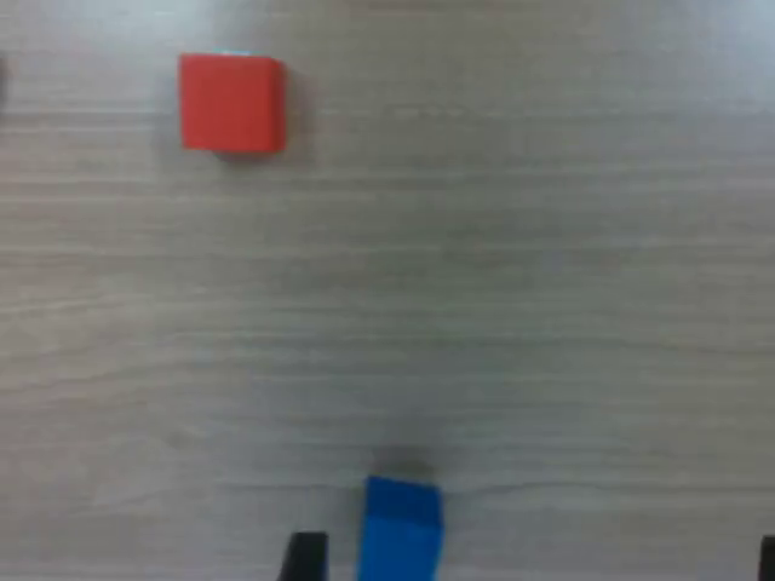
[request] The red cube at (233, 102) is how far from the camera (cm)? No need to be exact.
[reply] 20
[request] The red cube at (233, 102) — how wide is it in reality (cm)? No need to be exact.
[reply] 3
